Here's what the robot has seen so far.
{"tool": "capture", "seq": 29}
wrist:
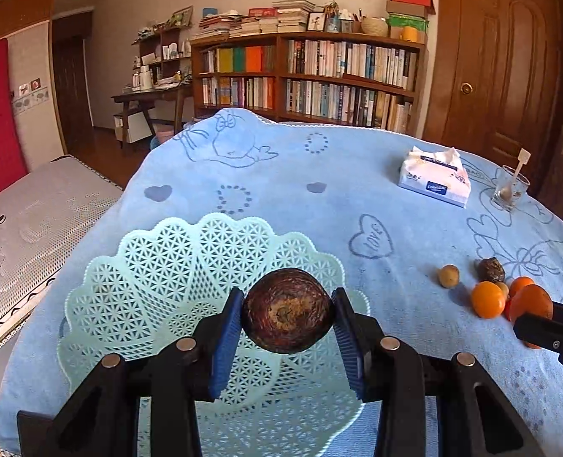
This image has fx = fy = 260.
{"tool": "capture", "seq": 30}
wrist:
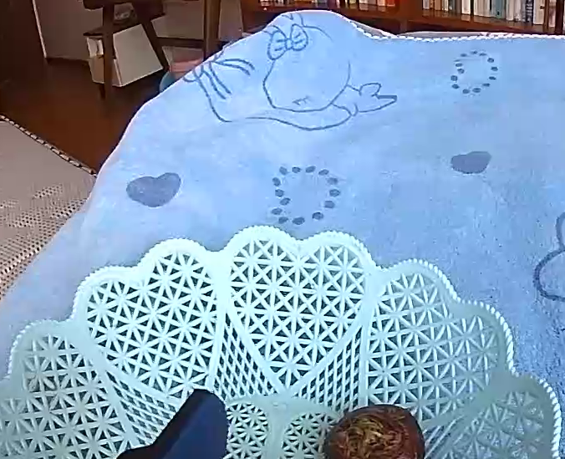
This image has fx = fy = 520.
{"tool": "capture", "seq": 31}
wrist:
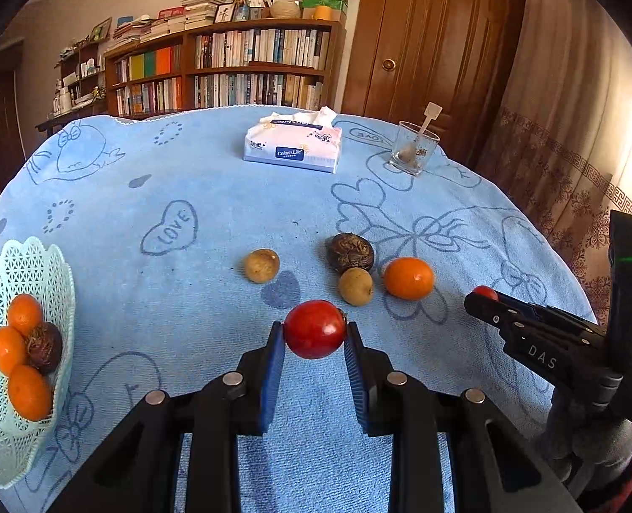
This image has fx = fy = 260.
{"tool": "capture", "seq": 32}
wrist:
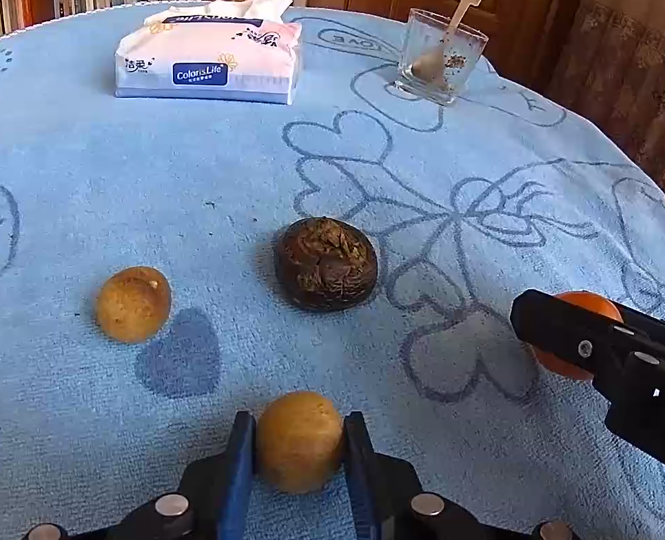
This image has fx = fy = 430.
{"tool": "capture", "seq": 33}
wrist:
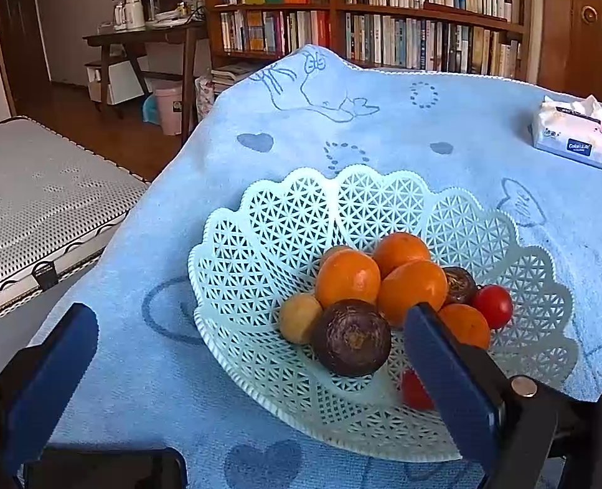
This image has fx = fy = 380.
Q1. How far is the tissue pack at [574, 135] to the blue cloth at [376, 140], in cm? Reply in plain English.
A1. Estimated: 27.5 centimetres.

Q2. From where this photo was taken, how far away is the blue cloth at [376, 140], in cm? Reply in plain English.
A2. It's about 42.4 centimetres away.

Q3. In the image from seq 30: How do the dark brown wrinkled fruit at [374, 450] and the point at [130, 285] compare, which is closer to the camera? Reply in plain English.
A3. Going with the dark brown wrinkled fruit at [374, 450].

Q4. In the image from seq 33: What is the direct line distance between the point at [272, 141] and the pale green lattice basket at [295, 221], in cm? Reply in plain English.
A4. Approximately 11.0 centimetres.

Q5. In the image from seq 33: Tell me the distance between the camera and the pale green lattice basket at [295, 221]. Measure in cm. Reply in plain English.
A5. The pale green lattice basket at [295, 221] sits about 26.4 centimetres away.

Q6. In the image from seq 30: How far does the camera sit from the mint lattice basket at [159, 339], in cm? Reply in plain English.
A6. Close to 23.9 centimetres.

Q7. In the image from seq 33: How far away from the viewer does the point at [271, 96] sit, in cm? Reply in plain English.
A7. 40.9 centimetres from the camera.

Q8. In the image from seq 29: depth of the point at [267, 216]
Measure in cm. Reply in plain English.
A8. Its depth is about 32.7 centimetres.

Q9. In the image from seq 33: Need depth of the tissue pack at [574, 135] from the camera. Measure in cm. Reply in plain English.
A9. Roughly 38.8 centimetres.

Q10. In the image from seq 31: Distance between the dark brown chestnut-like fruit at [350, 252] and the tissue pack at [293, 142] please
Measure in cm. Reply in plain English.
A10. Around 18.7 centimetres.

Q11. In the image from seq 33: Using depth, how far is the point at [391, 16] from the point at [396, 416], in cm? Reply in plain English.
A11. Close to 155.6 centimetres.

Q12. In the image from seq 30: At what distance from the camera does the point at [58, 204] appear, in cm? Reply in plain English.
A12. Its depth is about 122.4 centimetres.

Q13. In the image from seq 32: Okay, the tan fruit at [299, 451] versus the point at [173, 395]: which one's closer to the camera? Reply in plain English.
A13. That's the tan fruit at [299, 451].

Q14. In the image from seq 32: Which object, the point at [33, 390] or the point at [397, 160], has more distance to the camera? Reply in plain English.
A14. Probably the point at [397, 160].

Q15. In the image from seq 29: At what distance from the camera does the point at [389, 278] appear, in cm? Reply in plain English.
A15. 25.5 centimetres or so.

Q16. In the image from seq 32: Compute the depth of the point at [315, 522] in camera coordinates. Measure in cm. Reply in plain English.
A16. It's roughly 10.7 centimetres from the lens.

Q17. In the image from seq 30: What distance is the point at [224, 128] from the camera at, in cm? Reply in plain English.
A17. 38.4 centimetres, roughly.

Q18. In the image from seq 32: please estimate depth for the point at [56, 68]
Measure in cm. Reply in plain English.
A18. It's 29.0 centimetres away.

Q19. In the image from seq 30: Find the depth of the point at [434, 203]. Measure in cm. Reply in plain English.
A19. 32.7 centimetres or so.

